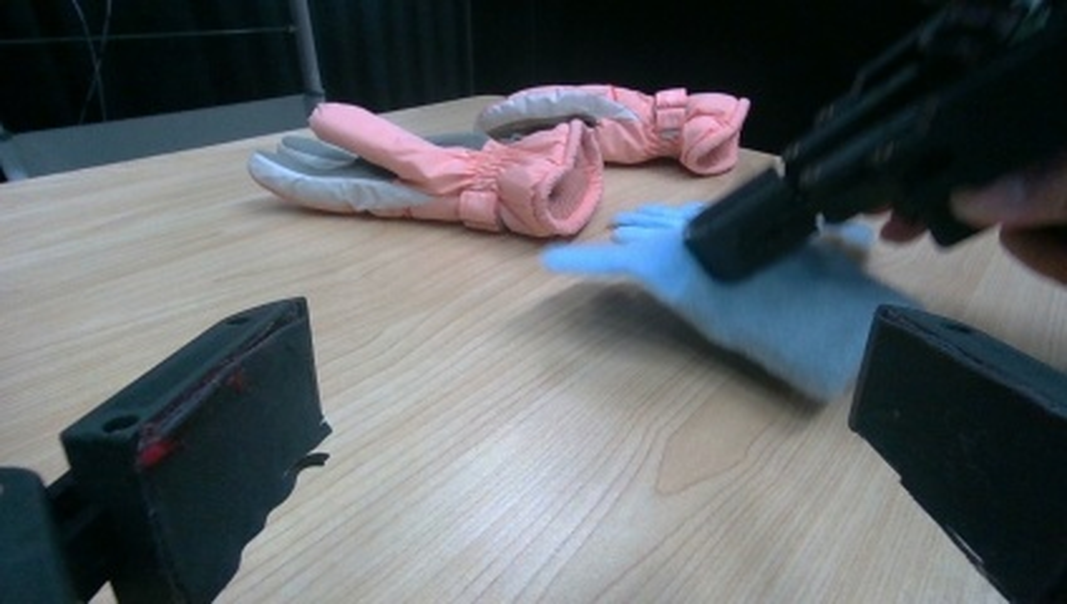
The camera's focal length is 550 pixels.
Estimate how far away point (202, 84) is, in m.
1.41
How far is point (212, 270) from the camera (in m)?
0.27
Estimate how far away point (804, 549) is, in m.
0.15
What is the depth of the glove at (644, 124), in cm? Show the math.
Real span ≈ 17.7 cm
Edge pixels: (493, 105), (738, 137)
Span in the image = √((738 − 493)² + (137 − 105)²) = 247 px
Distance = focal length × real span ÷ span in the image = 550 × 17.7 ÷ 247 = 39.4 cm
